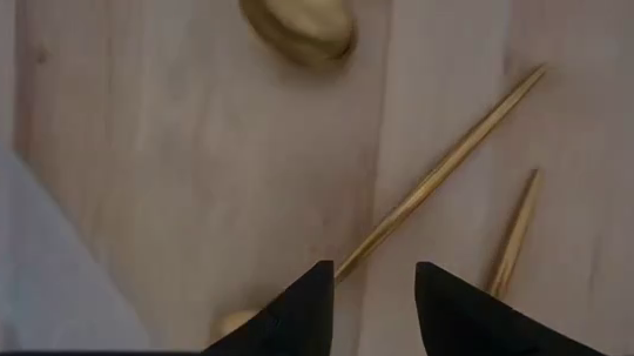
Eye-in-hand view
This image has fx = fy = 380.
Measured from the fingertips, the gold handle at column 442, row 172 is 62 mm away.
